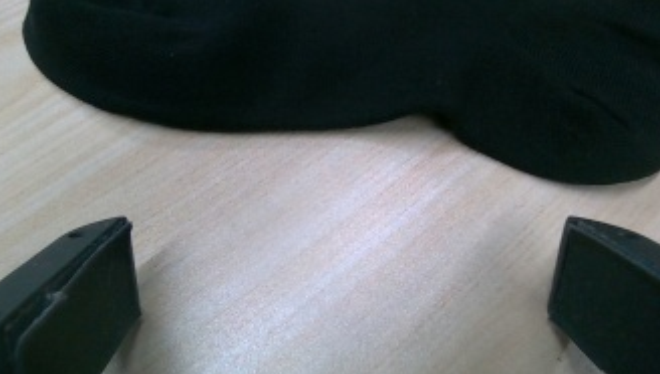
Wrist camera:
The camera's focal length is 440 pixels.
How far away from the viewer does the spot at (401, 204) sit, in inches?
about 4.6 in
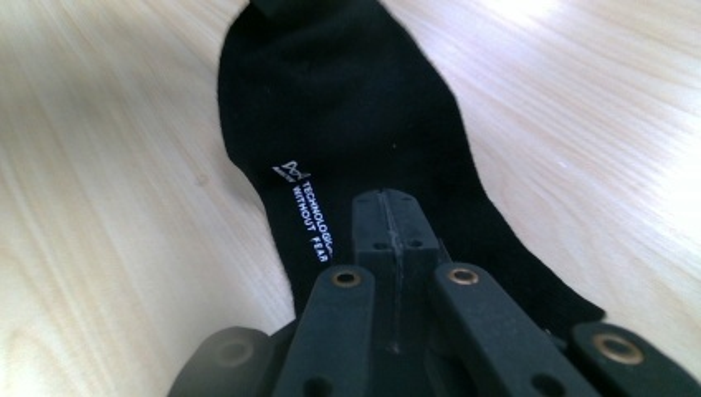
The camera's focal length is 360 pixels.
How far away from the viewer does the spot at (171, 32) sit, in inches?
about 8.8 in
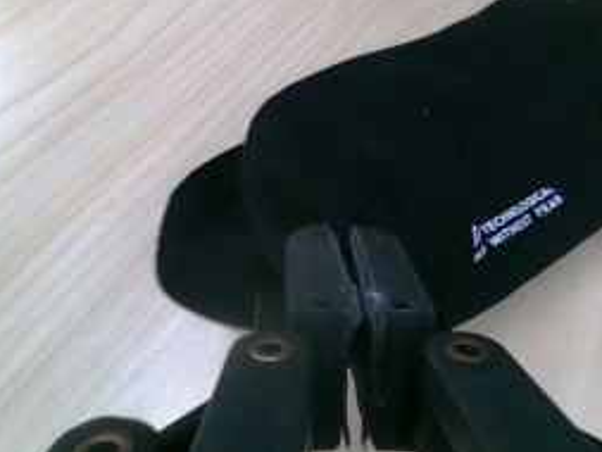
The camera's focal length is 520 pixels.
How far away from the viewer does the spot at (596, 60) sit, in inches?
about 6.9 in
